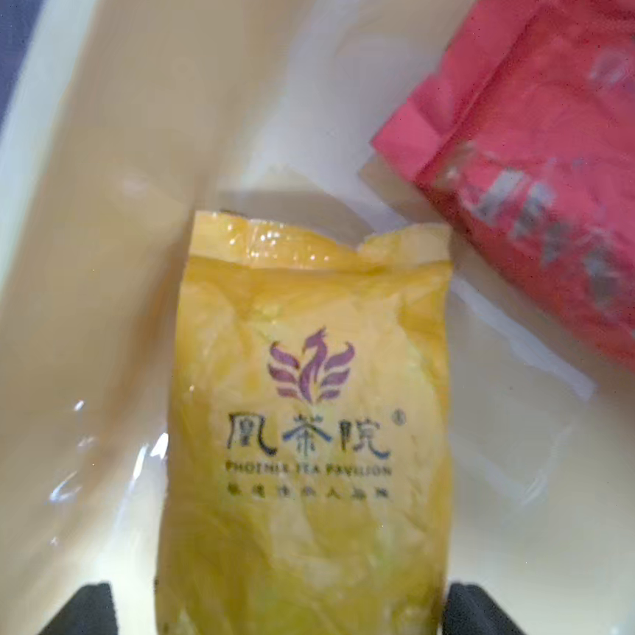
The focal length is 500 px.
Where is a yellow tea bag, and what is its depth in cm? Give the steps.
Position in the image: (306, 519)
Opposite edges: (168, 491), (450, 506)
Span in the image = √((450 - 168)² + (506 - 491)²) = 282 px
True span ≈ 5.2 cm
Depth = focal length × true span / span in the image = 500 × 5.2 / 282 = 9.2 cm
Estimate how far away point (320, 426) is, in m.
0.09
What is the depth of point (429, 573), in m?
0.09
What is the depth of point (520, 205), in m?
0.09
